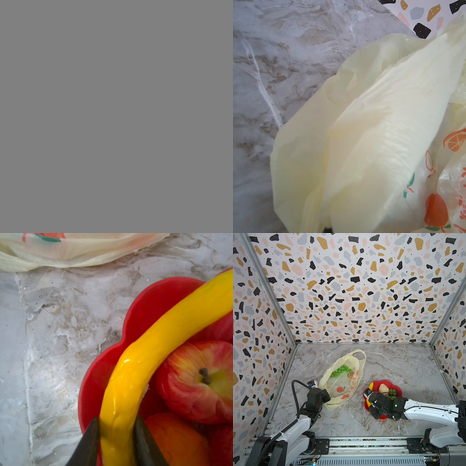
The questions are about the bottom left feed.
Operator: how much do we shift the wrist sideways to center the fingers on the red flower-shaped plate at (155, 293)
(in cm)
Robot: 3.2 to the right
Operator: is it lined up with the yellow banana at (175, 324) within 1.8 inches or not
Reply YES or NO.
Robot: NO
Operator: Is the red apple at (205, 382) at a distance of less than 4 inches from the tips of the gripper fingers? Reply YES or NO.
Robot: YES
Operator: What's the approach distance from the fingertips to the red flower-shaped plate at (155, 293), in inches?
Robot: 2.4
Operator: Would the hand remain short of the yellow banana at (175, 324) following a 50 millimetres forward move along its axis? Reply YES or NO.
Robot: NO
